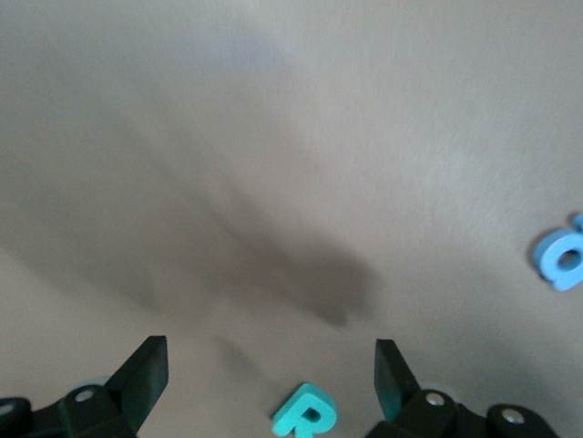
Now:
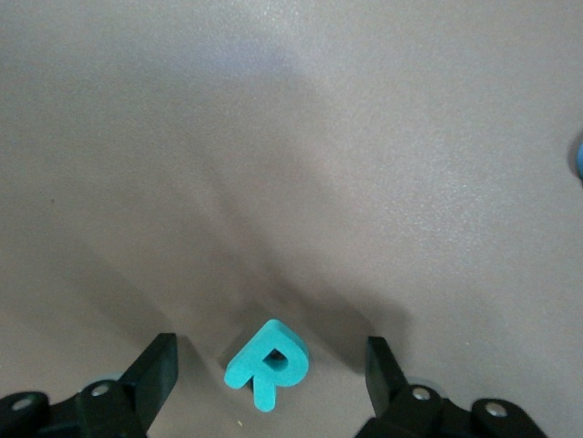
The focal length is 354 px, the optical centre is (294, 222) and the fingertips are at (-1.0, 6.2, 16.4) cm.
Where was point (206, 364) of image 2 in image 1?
[255, 416]
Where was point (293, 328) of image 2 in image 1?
[322, 388]
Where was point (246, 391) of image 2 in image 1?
[289, 436]
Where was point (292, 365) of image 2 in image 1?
[324, 418]
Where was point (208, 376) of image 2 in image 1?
[258, 427]
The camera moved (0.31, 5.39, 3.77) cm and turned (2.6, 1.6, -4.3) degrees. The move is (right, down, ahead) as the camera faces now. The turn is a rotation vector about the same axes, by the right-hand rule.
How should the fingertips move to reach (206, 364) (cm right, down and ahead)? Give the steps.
Match in image 1: (255, 416)
Lens distortion: small
Without the rotation = (255, 416) rotated by (-2.6, -1.6, 4.3) degrees = (228, 434)
Disparity in y = 434 - 364 = 70 px
Pixels from centre = 434 - 222 = 212 px
Depth = (focal length * move down - pixels from centre * move ahead) / disparity = (354 * 5.39 - 212 * 3.77) / 70 = (1908.06 - 799.24) / 70 = 1108.82 / 70 = 15.8 cm
Right of the camera = (x - centre x) * depth / focal length = (206 - 294) * 15.8 / 354 = -3.9 cm
Down from the camera = (y - centre y) * depth / focal length = (364 - 222) * 15.8 / 354 = 6.3 cm
Offset = (right, down, depth) - fingertips = (-3.9, 6.3, 15.8) - (-1.0, 6.2, 16.4) = (-2.9, 0.1, -0.6) cm
If I closed now, would that point be between the fingertips? maybe
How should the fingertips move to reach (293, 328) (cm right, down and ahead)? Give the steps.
Match in image 1: (322, 388)
Lens distortion: small
Without the rotation = (322, 388) rotated by (-2.6, -1.6, 4.3) degrees = (299, 409)
Disparity in y = 409 - 328 = 81 px
Pixels from centre = 409 - 222 = 187 px
Depth = (focal length * move down - pixels from centre * move ahead) / disparity = (354 * 5.39 - 187 * 3.77) / 81 = (1908.06 - 704.99) / 81 = 1203.07 / 81 = 14.9 cm
Right of the camera = (x - centre x) * depth / focal length = (293 - 294) * 14.9 / 354 = 0.0 cm
Down from the camera = (y - centre y) * depth / focal length = (328 - 222) * 14.9 / 354 = 4.5 cm
Offset = (right, down, depth) - fingertips = (0.0, 4.5, 14.9) - (-1.0, 6.2, 16.4) = (1.0, -1.7, -1.5) cm
If I closed now, would that point be between the fingertips? no
